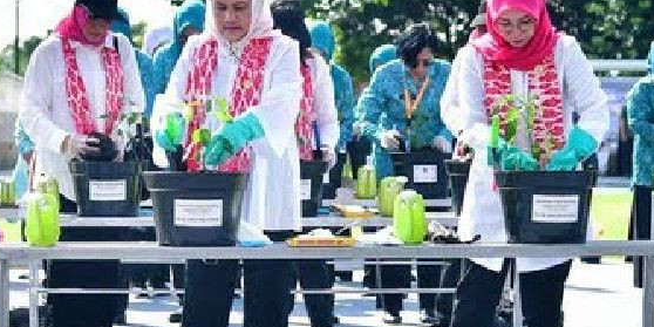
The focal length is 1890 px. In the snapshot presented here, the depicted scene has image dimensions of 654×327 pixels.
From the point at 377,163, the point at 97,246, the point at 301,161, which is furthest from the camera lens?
the point at 377,163

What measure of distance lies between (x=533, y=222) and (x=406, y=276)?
4.81m

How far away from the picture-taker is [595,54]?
40.2 m

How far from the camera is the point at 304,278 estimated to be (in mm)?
9493

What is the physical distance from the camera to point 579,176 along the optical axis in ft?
20.1

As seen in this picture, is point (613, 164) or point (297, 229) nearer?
point (297, 229)

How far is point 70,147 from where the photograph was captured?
8011 millimetres

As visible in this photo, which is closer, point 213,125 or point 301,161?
point 213,125

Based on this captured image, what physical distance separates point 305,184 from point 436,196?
1908 mm

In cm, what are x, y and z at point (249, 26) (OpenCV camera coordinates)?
(-28, -48, 668)

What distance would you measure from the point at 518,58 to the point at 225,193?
1232mm

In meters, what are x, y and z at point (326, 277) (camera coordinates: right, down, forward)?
(0.00, 0.57, 9.52)

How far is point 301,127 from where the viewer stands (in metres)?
9.23

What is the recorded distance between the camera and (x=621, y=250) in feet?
20.3

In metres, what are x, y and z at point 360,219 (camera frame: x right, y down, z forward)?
(0.15, 0.26, 8.76)

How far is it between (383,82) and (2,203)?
141 inches

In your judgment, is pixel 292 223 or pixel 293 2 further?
pixel 293 2

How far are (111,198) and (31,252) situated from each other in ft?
6.13

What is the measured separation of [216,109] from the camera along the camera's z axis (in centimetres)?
636

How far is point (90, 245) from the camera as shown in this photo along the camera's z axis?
602cm

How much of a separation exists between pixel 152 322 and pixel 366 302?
188 centimetres

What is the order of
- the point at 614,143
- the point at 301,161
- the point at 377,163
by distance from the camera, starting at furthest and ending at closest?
the point at 614,143 → the point at 377,163 → the point at 301,161

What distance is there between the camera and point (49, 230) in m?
6.14
